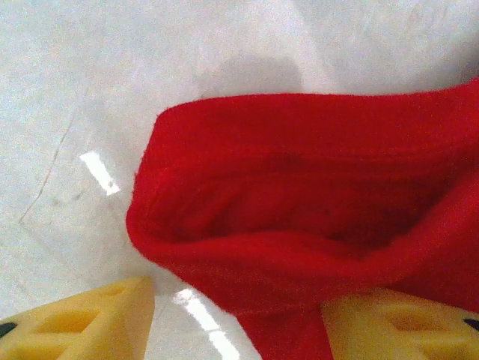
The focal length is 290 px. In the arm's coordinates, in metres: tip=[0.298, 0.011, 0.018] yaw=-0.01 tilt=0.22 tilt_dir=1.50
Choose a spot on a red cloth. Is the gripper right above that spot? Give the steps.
Red cloth: at (285, 202)
Spot straight below the gripper: (237, 292)
Offset right in the image ≈ 0.014 m
Offset up in the image ≈ 0.030 m
Image right, in the arm's axes = (cos(yaw), sin(yaw)) = (cos(-0.01), sin(-0.01)) = (1.000, -0.010)
Image up, in the arm's axes = (-sin(yaw), cos(yaw)) = (0.010, 1.000)
Move = offset right × image right + offset up × image up = 0.014 × (1.000, -0.010) + 0.030 × (0.010, 1.000) = (0.014, 0.030) m
New position = tip + move = (0.298, 0.011) + (0.014, 0.030) = (0.312, 0.041) m
Distance to move = √(0.014² + 0.030²) = 0.033 m
Lined up (within 0.02 m)? 0.033 ≥ 0.02, so no
